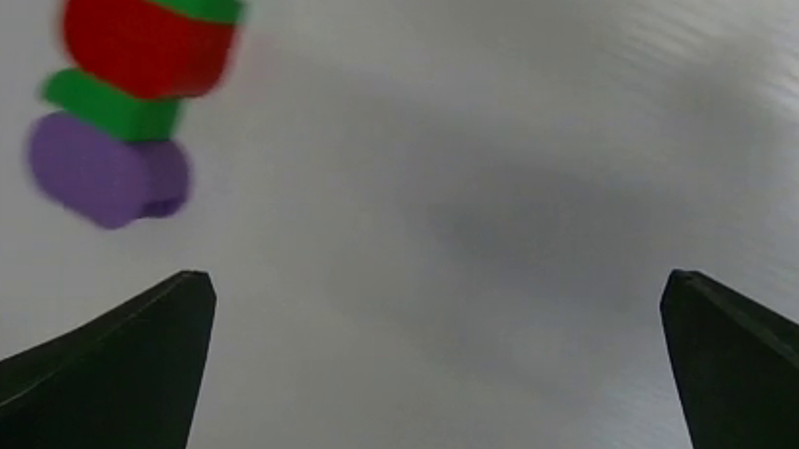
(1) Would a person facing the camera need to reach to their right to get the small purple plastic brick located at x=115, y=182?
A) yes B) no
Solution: A
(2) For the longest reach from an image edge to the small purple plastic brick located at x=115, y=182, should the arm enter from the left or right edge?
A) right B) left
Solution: A
